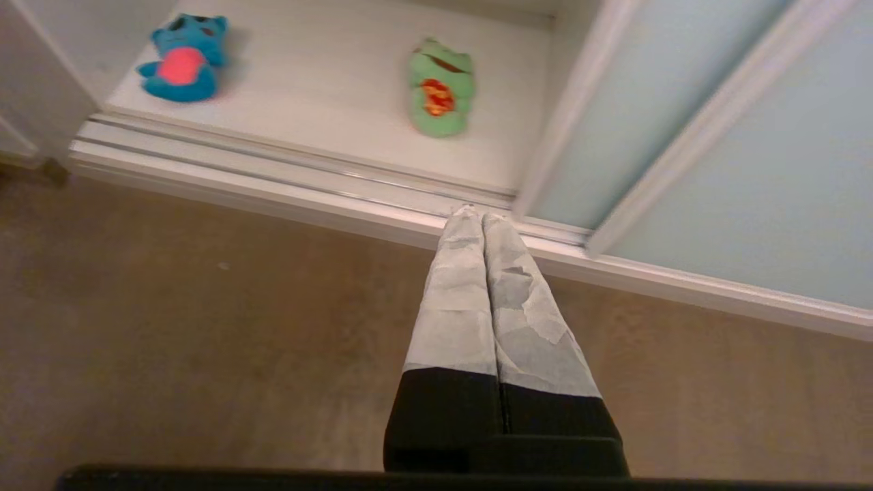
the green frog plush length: 6.5 inches
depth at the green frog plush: 30.0 inches
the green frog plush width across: 4.6 inches
